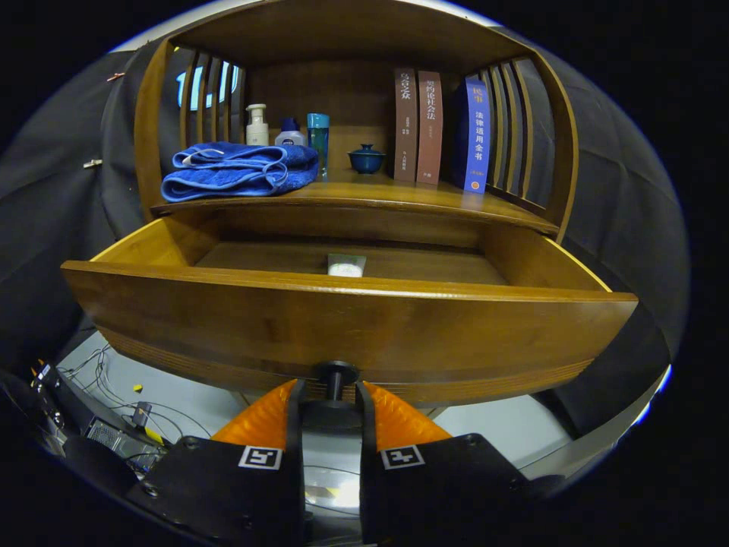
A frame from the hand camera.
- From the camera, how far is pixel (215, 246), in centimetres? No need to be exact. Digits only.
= 38
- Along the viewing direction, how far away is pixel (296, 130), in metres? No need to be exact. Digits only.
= 0.39
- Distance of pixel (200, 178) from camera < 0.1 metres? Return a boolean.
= false
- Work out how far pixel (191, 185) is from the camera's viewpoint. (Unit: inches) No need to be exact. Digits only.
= 9
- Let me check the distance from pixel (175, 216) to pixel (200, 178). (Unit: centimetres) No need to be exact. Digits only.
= 9
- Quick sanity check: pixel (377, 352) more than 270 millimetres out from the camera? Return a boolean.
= false
